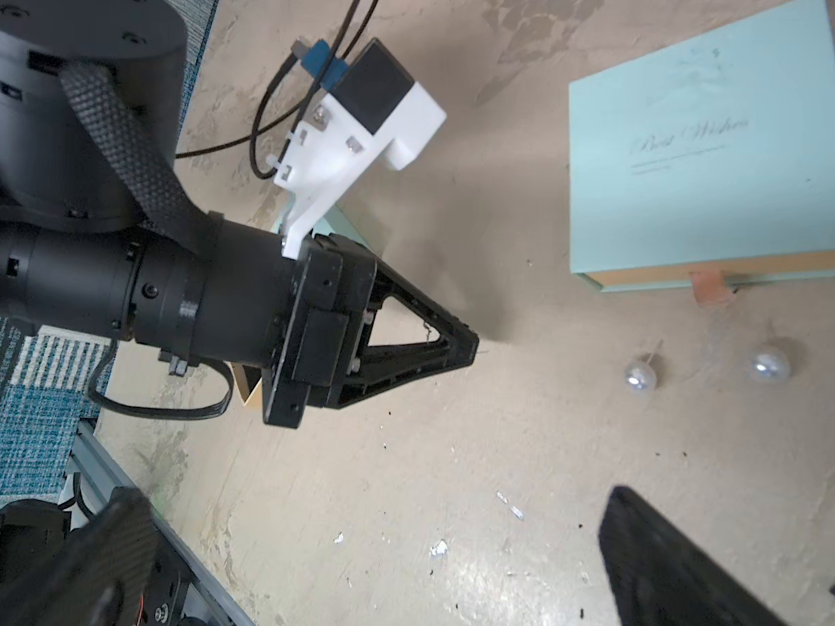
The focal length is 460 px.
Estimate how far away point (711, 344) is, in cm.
19.5
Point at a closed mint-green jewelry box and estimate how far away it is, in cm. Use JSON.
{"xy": [714, 154], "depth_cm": 18.2}
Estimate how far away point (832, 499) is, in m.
0.160
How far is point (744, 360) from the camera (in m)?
0.187
